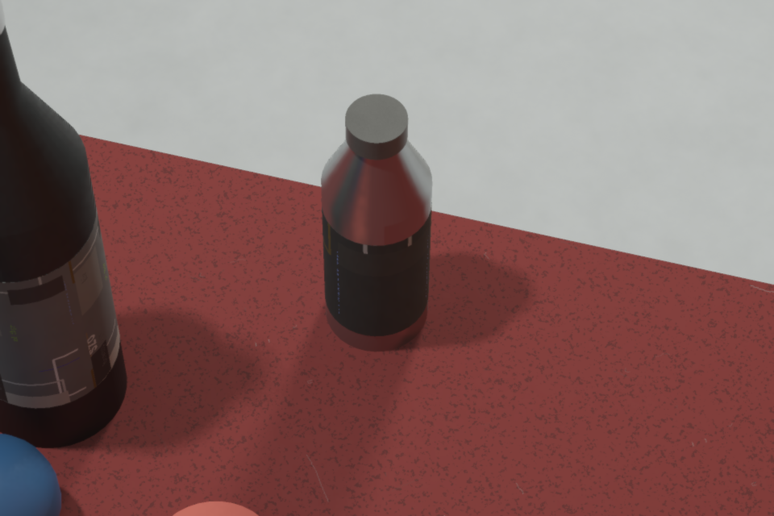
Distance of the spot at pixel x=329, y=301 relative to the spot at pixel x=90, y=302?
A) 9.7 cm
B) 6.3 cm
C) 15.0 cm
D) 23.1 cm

C

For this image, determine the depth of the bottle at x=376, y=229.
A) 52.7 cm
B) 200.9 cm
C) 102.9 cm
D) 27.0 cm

C

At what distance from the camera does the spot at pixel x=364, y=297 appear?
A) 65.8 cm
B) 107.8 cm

B

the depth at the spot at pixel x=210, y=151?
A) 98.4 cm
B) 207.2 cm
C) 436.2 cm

B

